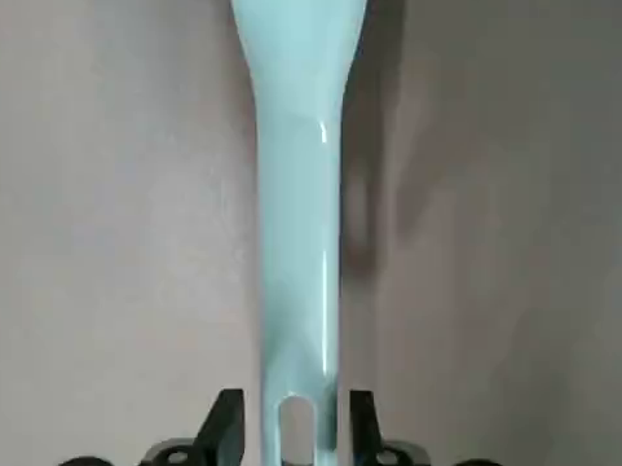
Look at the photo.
Robot, is the brush near column 296, row 194 under 50mm from your finger tips? Return a boolean.
false
